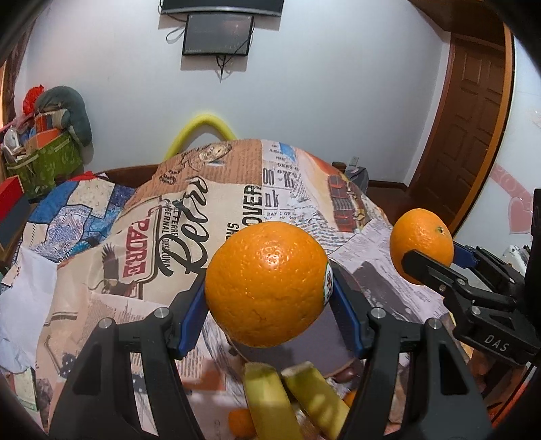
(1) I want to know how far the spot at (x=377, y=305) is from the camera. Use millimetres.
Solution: 264 mm
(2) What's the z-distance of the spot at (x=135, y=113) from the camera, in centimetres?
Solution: 102.1 cm
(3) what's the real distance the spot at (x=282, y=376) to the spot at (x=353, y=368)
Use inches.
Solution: 3.5 in
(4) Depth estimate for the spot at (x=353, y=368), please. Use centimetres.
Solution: 17.9 cm
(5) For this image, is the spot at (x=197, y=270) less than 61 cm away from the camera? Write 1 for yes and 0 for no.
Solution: 1
